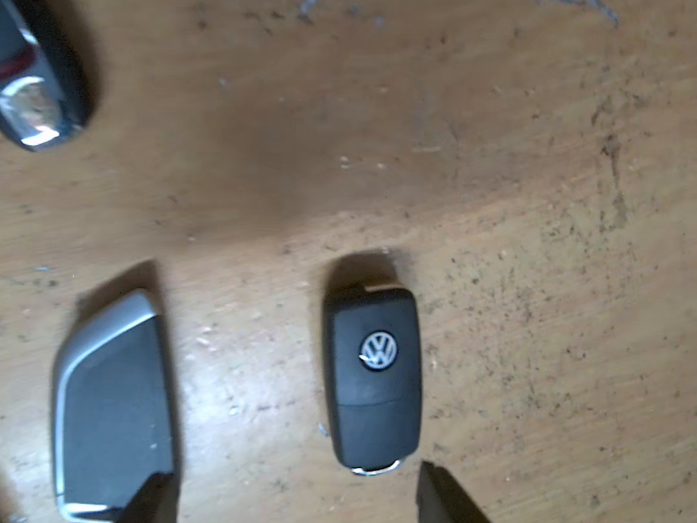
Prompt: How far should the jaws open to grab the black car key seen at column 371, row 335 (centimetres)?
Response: 3.2 centimetres

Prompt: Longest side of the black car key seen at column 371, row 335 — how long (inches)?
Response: 2.5 inches

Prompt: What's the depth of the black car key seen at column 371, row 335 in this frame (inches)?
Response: 5.6 inches

